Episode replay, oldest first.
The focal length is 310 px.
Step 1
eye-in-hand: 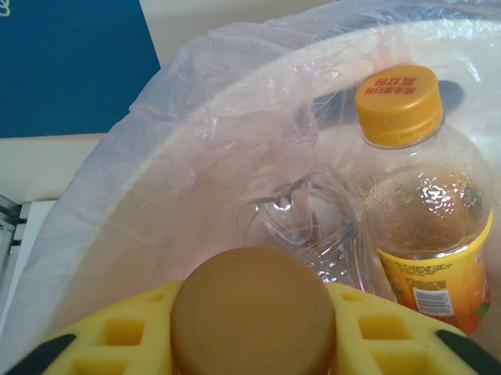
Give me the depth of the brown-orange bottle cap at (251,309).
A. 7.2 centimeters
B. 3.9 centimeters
A. 7.2 centimeters
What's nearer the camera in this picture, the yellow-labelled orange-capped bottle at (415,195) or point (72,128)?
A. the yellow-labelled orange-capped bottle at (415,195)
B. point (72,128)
A. the yellow-labelled orange-capped bottle at (415,195)
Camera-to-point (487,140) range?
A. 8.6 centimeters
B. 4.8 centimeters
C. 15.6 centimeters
C. 15.6 centimeters
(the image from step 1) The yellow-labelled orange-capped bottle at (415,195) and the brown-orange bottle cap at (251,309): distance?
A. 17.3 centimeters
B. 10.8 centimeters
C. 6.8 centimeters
B. 10.8 centimeters
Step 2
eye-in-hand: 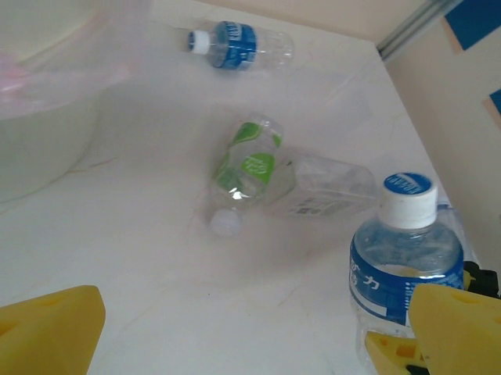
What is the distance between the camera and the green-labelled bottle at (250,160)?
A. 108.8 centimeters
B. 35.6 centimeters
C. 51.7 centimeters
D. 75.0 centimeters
B. 35.6 centimeters
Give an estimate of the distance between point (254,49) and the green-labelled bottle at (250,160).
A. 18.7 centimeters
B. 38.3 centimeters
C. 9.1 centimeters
A. 18.7 centimeters
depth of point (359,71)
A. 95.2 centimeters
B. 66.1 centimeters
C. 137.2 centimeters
B. 66.1 centimeters
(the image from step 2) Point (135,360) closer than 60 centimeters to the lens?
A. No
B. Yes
B. Yes
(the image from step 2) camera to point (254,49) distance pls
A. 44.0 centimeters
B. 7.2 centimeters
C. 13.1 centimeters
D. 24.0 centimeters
A. 44.0 centimeters
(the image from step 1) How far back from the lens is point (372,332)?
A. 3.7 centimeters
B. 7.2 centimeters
B. 7.2 centimeters
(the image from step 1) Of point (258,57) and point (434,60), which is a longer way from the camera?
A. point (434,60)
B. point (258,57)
A. point (434,60)
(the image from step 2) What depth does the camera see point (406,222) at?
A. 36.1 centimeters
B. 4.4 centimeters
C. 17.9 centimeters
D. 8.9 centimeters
C. 17.9 centimeters
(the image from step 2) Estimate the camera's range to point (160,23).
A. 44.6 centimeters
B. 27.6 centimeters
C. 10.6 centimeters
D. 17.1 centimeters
A. 44.6 centimeters
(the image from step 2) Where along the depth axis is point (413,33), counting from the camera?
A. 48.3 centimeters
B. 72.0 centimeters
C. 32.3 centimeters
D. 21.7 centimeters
B. 72.0 centimeters
